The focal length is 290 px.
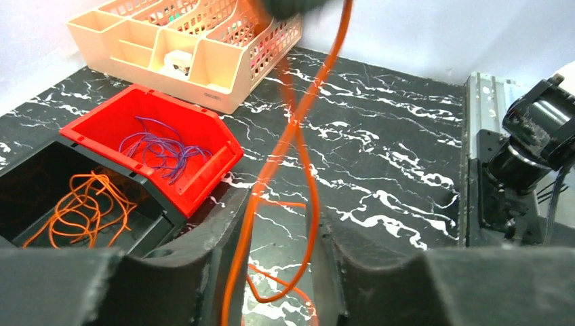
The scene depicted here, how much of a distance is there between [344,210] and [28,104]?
0.55m

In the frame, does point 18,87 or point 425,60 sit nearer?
point 18,87

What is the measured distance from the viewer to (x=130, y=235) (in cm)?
33.9

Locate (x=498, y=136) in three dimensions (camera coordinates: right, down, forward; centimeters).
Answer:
(35.4, -4.7, 47.5)

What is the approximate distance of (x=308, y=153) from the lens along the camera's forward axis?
44.4 centimetres

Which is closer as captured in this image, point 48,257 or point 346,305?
point 48,257

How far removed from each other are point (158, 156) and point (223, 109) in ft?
0.44

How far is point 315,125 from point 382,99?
152mm

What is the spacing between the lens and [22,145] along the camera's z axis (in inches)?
16.92

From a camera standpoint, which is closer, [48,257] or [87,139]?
[48,257]

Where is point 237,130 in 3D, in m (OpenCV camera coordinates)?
(-0.071, -0.057, 0.471)

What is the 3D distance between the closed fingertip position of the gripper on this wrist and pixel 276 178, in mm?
260

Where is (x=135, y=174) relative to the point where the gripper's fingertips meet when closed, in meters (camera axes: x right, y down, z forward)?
(-0.153, -0.009, 0.158)

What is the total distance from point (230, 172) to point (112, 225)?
15.7cm

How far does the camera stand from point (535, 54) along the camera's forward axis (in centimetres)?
54.3

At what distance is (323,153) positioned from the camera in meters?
0.45

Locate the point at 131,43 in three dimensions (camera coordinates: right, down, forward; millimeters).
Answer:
(-268, -217, 517)

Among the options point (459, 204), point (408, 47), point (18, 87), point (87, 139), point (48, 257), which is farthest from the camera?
point (408, 47)

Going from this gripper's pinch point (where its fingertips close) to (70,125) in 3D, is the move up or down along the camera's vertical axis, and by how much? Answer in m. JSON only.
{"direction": "up", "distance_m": 0.065}

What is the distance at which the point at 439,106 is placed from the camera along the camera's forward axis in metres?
0.54

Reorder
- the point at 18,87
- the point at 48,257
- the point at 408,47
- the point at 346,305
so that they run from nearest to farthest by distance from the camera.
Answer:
the point at 48,257
the point at 346,305
the point at 18,87
the point at 408,47

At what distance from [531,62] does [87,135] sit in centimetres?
76.3

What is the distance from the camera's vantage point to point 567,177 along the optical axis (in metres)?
0.43

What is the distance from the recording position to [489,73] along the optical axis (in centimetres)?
59.5

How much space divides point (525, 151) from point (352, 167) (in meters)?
0.21

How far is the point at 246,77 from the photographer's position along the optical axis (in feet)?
1.65

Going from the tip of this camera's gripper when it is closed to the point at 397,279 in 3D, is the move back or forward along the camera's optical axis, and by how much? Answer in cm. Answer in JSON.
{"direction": "back", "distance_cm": 10.6}
